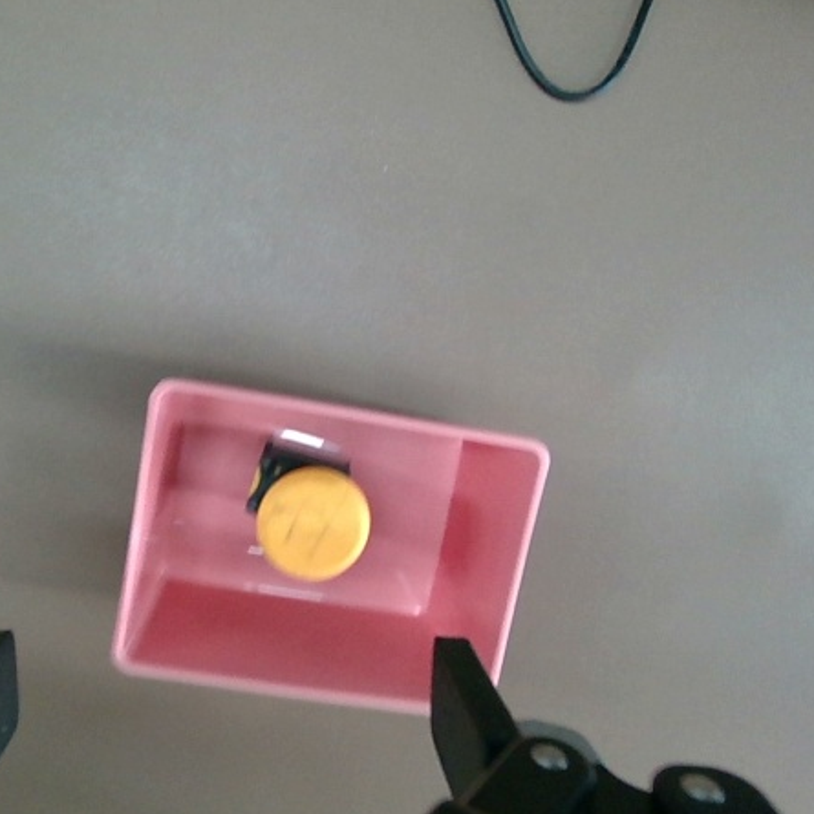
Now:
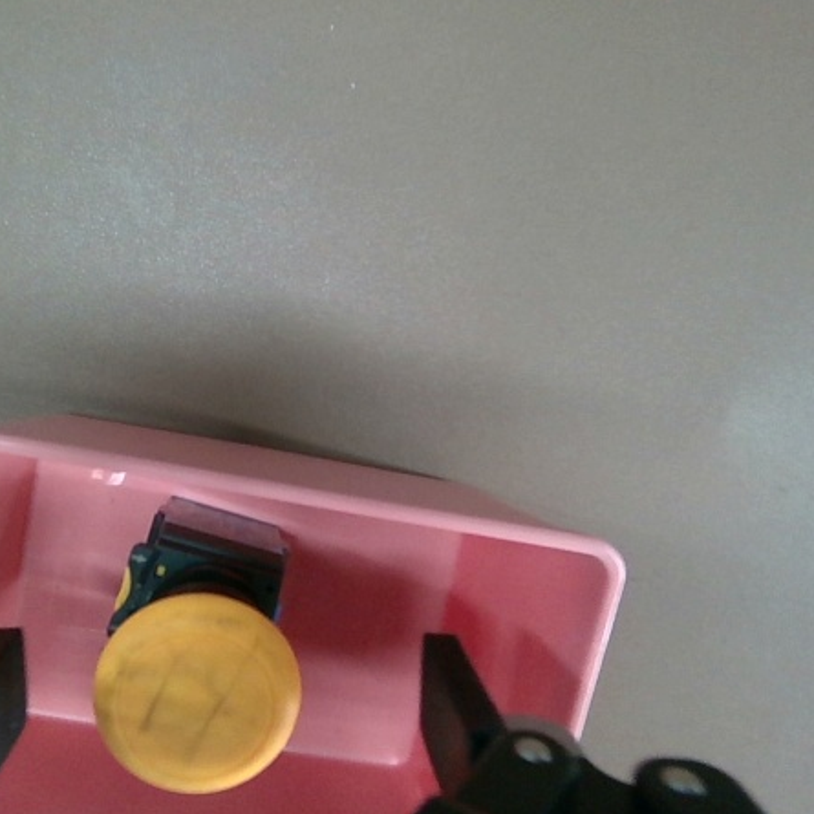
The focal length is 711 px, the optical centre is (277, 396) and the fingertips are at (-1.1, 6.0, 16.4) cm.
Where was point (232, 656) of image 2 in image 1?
[334, 499]
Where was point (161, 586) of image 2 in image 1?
[280, 477]
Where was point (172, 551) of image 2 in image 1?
[286, 456]
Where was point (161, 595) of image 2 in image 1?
[288, 472]
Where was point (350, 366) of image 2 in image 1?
[385, 348]
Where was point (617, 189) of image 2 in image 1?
[557, 231]
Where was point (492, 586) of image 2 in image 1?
[474, 480]
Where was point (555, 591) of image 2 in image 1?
[509, 479]
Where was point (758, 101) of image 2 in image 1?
[649, 174]
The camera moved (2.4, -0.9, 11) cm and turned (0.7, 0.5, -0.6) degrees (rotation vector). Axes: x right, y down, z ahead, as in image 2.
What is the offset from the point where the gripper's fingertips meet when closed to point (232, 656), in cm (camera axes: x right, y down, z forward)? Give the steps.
Same point in image 1: (334, 499)
Lens distortion: small
Corrected for the turn = (334, 499) rotated by (-0.7, -0.5, 0.6) degrees = (327, 508)
Parallax in y = 508 - 656 = -148 px
Pixels from centre = 508 - 396 = 112 px
Depth = (focal length * move down - pixels from centre * move ahead) / parallax = (711 * (-0.9) - 112 * 11) / (-148) = (-639.9 - 1232) / (-148) = -1871.9 / (-148) = 12.6 cm
Right of the camera = (x - centre x) * depth / focal length = (232 - 277) * 12.6 / 711 = -0.8 cm
Down from the camera = (y - centre y) * depth / focal length = (656 - 396) * 12.6 / 711 = 4.6 cm
Offset = (right, down, depth) - fingertips = (-0.8, 4.6, 12.6) - (-1.1, 6.0, 16.4) = (0.3, -1.4, -3.8) cm
Between the fingers? maybe
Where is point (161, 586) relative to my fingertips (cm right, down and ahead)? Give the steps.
Same point in image 1: (280, 477)
Lens distortion: small
Corrected for the turn = (280, 477) rotated by (-0.7, -0.5, 0.6) degrees = (273, 486)
Parallax in x = 273 - 161 = 112 px
Pixels from centre = 273 - 277 = -4 px
Depth = (focal length * move right - pixels from centre * move ahead) / parallax = (711 * 2.4 - (-4) * 11) / 112 = (1706.4 - (-44)) / 112 = 1750.4 / 112 = 15.6 cm
Right of the camera = (x - centre x) * depth / focal length = (161 - 277) * 15.6 / 711 = -2.5 cm
Down from the camera = (y - centre y) * depth / focal length = (586 - 396) * 15.6 / 711 = 4.2 cm
Offset = (right, down, depth) - fingertips = (-2.5, 4.2, 15.6) - (-1.1, 6.0, 16.4) = (-1.4, -1.8, -0.8) cm
Between the fingers? no
